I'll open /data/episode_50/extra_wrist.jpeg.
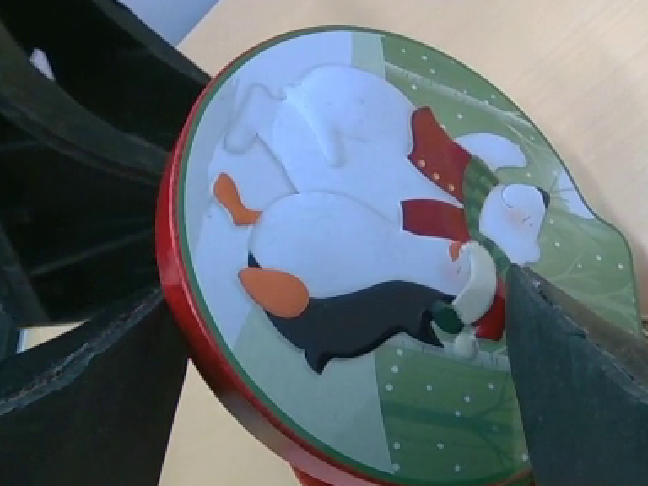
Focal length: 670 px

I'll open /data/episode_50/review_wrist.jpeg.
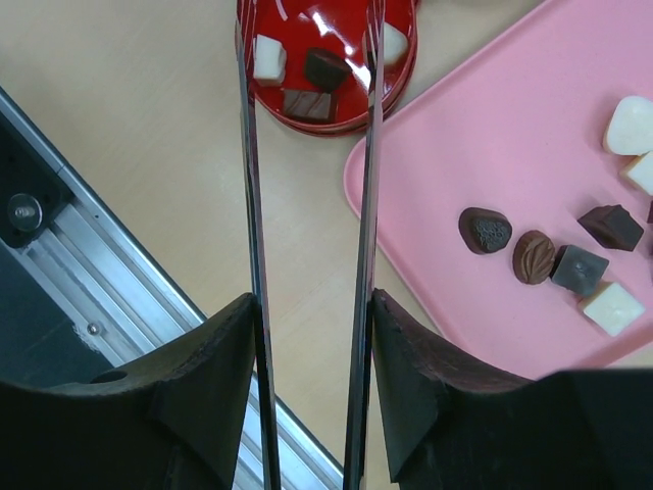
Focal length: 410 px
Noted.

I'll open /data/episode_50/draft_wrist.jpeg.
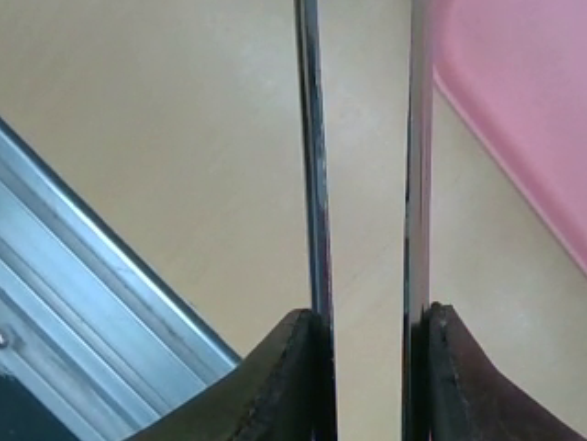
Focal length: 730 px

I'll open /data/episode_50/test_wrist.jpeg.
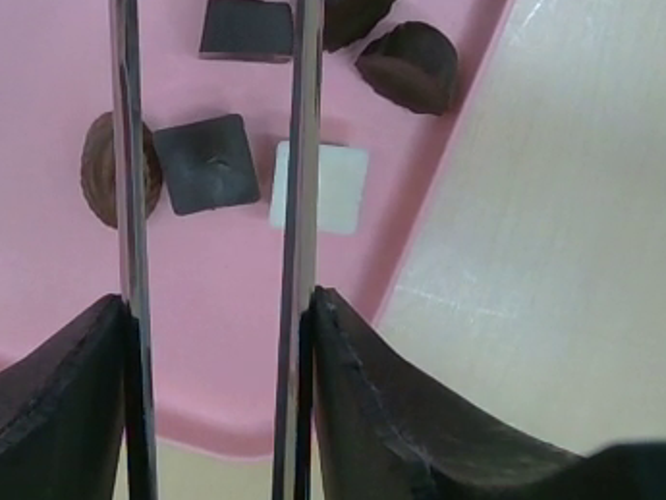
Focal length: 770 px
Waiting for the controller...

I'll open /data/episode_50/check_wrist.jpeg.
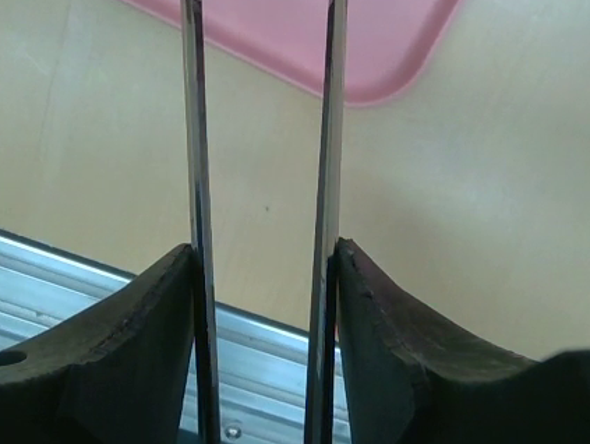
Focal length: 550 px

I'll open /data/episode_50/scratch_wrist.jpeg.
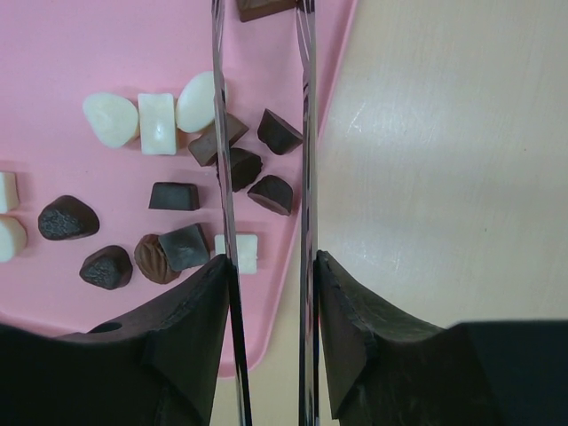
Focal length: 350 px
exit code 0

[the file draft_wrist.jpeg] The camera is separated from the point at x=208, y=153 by 29.7 cm.
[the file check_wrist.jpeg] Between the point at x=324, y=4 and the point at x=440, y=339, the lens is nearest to the point at x=440, y=339.
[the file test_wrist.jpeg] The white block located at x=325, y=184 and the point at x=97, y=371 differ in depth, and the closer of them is the point at x=97, y=371.
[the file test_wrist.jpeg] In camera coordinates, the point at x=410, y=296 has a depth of 26.0 cm.
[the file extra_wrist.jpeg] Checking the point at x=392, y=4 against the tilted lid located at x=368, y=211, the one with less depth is the tilted lid located at x=368, y=211.
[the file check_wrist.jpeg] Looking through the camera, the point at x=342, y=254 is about 13.2 cm away.
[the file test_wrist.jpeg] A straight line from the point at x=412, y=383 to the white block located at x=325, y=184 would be 13.2 cm long.
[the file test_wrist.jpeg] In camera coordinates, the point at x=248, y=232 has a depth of 24.4 cm.
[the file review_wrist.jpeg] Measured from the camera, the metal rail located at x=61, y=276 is 32.4 cm away.
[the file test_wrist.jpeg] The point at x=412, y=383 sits 9.9 cm from the camera.
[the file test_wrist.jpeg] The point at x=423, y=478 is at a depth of 6.4 cm.
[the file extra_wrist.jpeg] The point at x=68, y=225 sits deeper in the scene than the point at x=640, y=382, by 11.6 cm.
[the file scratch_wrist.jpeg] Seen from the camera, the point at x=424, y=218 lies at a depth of 24.0 cm.
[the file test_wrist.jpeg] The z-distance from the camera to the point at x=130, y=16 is 21.8 cm.
